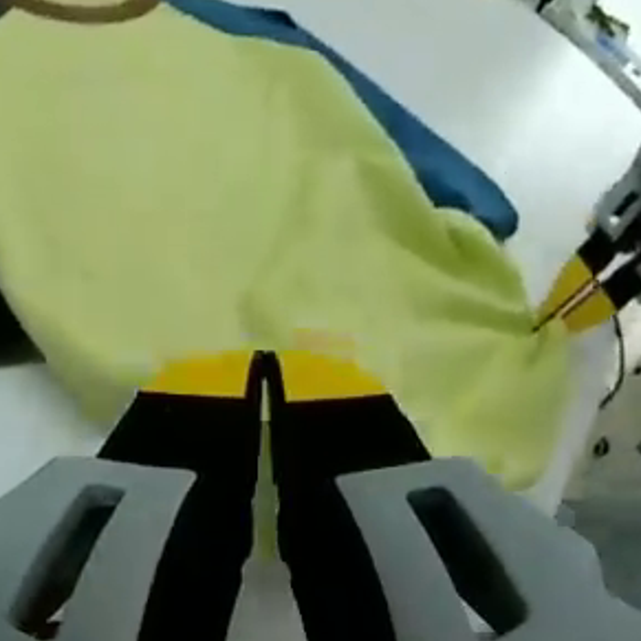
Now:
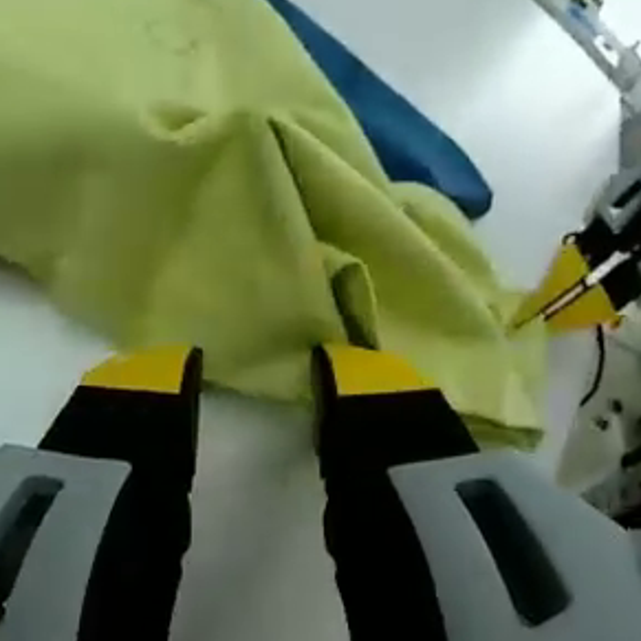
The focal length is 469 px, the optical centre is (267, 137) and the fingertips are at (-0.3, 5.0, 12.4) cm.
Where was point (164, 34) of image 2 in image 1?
[239, 90]
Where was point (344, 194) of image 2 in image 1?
[395, 228]
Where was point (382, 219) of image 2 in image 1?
[426, 246]
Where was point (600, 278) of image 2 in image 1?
[603, 281]
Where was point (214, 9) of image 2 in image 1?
[280, 67]
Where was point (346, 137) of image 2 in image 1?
[398, 170]
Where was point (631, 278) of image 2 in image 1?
[630, 279]
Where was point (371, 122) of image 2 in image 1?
[416, 160]
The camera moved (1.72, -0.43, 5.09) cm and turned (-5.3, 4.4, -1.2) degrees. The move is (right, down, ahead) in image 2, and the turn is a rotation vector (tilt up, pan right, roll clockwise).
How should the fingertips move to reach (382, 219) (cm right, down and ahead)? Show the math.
Same point in image 1: (426, 246)
Lens distortion: too large to triangulate
Depth ≈ 14.8 cm
Right of the camera = (x - centre x) × depth / focal length = (382 - 267) × 14.8 / 469 = 3.6 cm
Down from the camera = (y - centre y) × depth / focal length = (219 - 137) × 14.8 / 469 = 2.6 cm
Offset = (right, down, depth) - fingertips = (3.6, 2.6, 14.8) - (-0.3, 5.0, 12.4) = (3.9, -2.4, 2.4) cm
Is that point where the fingertips would close? no
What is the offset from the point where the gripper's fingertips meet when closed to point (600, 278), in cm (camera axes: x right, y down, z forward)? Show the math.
Same point in image 1: (603, 281)
Lens distortion: too large to triangulate
Depth ≈ 18.8 cm
Right of the camera ≈ 17.1 cm
Down from the camera ≈ 7.2 cm
Offset = (right, down, depth) - fingertips = (17.1, 7.2, 18.8) - (-0.3, 5.0, 12.4) = (17.4, 2.2, 6.4) cm
Is that point where the fingertips would close? no
